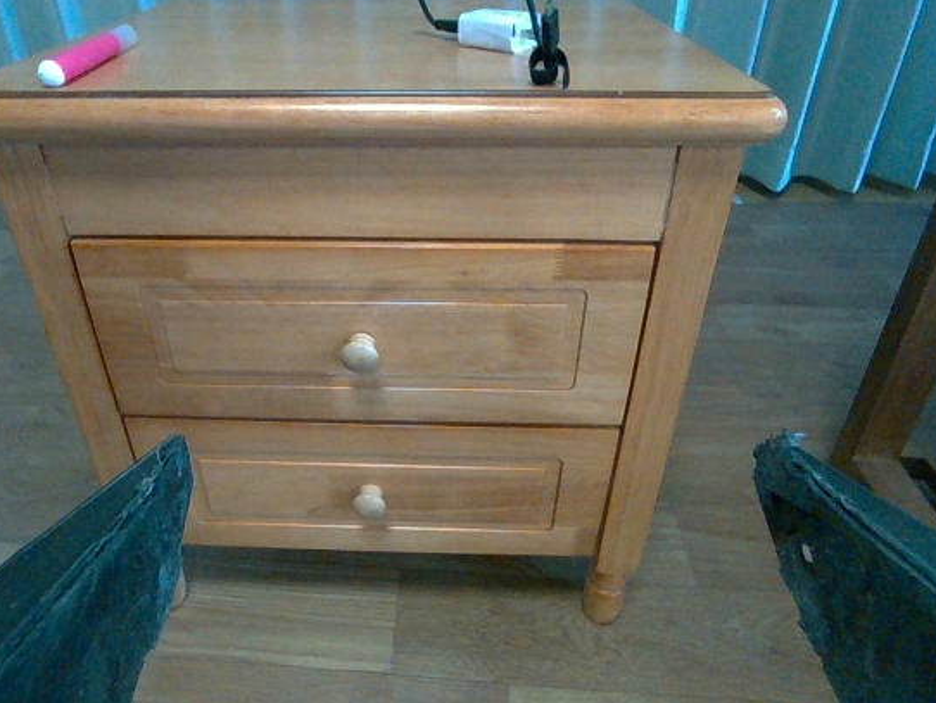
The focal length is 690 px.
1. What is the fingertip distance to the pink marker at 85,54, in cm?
Roughly 42.9 centimetres.
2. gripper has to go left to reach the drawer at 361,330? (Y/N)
Y.
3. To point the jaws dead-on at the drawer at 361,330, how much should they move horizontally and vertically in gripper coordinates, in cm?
Left: 3.8 centimetres and down: 18.1 centimetres.
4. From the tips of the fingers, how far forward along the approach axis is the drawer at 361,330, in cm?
Roughly 31.5 centimetres.
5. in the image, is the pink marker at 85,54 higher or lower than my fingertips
Higher.
